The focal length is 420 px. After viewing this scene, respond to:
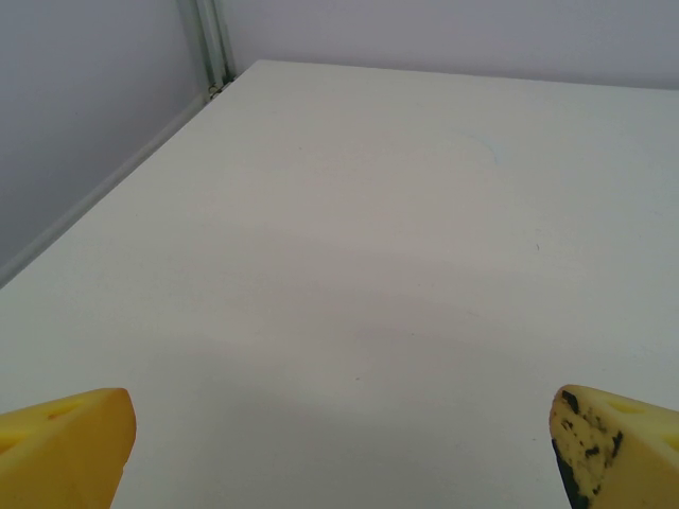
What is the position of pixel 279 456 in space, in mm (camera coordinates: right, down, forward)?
(-22, 78, 160)

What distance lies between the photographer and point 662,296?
206mm

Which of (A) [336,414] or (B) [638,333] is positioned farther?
(B) [638,333]

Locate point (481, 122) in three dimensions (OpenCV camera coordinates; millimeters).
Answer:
(119, -108, 339)

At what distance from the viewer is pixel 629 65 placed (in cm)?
37.6

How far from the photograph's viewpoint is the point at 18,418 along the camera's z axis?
0.077 m

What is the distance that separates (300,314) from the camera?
208 mm

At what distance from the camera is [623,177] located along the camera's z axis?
27.7cm

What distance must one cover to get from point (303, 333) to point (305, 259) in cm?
5.0

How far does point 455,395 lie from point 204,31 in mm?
467

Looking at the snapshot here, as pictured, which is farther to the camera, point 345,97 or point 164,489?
point 345,97

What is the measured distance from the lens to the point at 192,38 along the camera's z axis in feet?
1.511

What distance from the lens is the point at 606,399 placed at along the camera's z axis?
8.1 centimetres

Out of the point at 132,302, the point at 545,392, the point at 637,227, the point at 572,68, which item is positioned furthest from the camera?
the point at 572,68

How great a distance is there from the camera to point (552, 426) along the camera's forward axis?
9.3 cm

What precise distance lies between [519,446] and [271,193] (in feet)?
0.670

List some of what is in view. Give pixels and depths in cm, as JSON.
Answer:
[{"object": "white table", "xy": [360, 233], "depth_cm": 24.9}]

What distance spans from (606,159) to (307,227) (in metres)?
0.219
